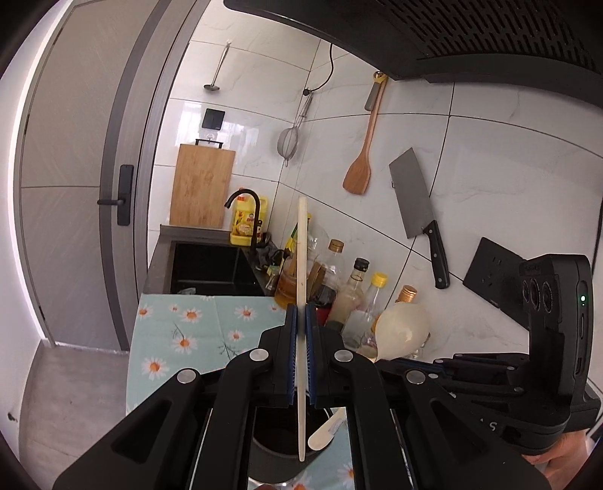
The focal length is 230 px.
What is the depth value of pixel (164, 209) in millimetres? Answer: 898 mm
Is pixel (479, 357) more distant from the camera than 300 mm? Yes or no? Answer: No
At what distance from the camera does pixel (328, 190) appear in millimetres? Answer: 712 mm
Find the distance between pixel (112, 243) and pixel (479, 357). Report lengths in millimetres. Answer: 1276 mm
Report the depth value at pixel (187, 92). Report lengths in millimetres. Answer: 718 mm
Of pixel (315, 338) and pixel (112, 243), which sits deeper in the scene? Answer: Pixel (112, 243)
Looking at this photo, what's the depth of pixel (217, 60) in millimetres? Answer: 700 mm
